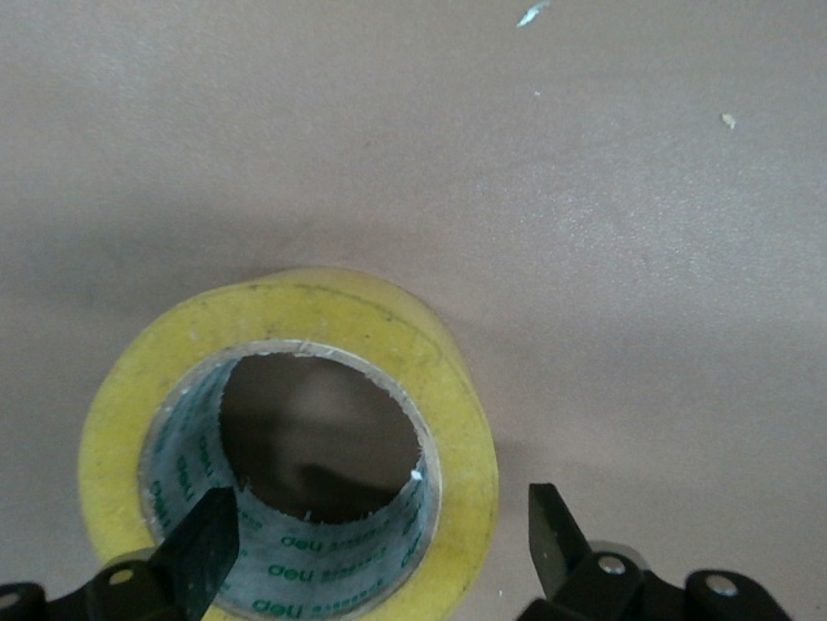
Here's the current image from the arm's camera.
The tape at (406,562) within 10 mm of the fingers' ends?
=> No.
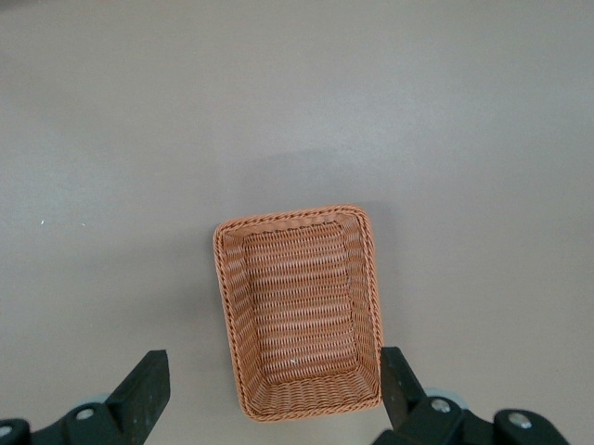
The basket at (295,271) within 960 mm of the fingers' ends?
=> Yes.
